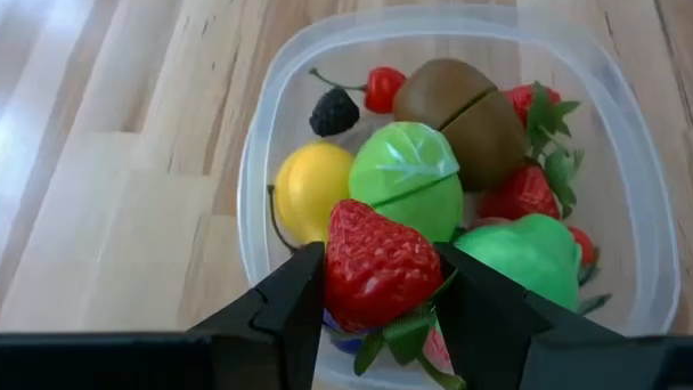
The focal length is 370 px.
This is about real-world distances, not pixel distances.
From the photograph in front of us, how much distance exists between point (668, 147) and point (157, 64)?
12.13 inches

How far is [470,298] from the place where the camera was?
0.258 ft

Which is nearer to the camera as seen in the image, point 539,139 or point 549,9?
point 539,139

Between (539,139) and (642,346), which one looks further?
(539,139)

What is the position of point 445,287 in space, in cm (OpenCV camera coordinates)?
(2.4, 2.3, 8.9)

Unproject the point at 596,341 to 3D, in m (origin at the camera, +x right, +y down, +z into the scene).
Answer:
(0.032, 0.019, 0.046)

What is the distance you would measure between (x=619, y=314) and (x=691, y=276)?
4.5 centimetres

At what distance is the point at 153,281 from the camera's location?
0.196 m

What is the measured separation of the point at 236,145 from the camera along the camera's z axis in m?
0.215

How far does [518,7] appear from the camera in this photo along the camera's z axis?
0.782 feet

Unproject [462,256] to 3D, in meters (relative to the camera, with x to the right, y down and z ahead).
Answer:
(0.030, 0.016, 0.095)

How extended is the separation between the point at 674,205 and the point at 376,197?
0.173 m

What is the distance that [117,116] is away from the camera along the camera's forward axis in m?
0.223

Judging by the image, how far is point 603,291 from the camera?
0.179 metres

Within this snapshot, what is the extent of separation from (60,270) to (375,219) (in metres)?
0.193

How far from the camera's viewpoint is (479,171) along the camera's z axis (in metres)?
0.158

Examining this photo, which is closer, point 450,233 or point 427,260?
point 427,260

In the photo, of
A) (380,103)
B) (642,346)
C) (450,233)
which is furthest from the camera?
(380,103)

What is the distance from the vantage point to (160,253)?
0.200 m

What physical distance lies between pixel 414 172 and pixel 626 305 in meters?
0.131

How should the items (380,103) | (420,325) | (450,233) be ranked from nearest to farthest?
1. (420,325)
2. (450,233)
3. (380,103)

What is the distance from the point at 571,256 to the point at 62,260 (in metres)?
0.248

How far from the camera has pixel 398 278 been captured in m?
0.086
